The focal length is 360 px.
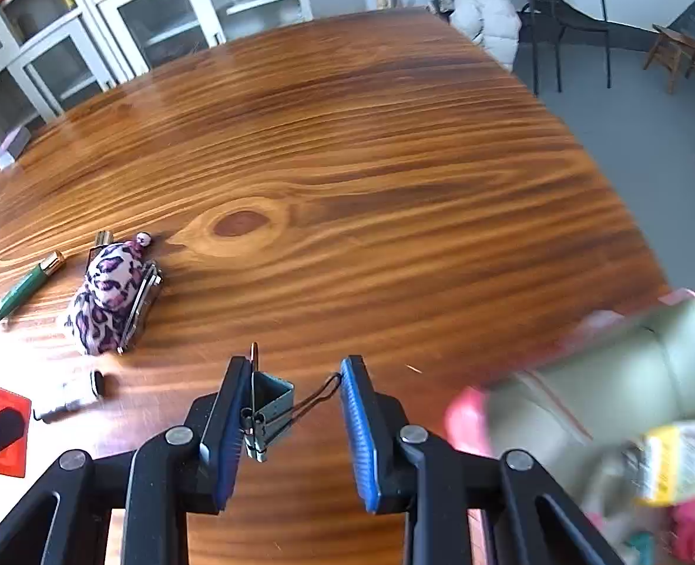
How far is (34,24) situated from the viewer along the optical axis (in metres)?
0.888

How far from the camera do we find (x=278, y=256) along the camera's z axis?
25.6 centimetres

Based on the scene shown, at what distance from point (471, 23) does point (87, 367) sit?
169.3 centimetres

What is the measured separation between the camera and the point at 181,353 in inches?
8.81

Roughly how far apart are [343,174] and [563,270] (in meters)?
0.189

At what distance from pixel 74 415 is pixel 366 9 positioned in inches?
80.55

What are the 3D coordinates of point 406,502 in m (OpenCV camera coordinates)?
(0.014, 0.045, 0.064)

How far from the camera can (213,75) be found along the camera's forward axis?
1.424 feet

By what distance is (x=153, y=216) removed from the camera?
0.296 m

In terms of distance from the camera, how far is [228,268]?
0.837 ft

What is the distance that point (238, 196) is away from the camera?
0.293 m

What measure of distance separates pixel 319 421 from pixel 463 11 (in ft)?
5.442

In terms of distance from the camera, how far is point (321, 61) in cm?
40.7

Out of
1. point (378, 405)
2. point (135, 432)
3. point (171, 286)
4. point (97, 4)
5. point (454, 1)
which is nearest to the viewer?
point (378, 405)

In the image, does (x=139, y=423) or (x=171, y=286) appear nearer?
(x=139, y=423)

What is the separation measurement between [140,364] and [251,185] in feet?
0.572

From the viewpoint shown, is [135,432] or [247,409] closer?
[247,409]

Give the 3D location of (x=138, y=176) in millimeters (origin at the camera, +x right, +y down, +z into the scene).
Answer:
(-223, -116, 332)

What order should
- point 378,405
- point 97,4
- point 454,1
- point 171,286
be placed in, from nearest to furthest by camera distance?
point 378,405 → point 171,286 → point 97,4 → point 454,1

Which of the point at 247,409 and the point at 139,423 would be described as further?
the point at 139,423

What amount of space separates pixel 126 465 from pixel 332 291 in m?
0.183

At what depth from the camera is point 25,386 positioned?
0.215m

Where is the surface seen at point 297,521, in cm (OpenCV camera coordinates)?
(-2.3, 13.2, 16.7)
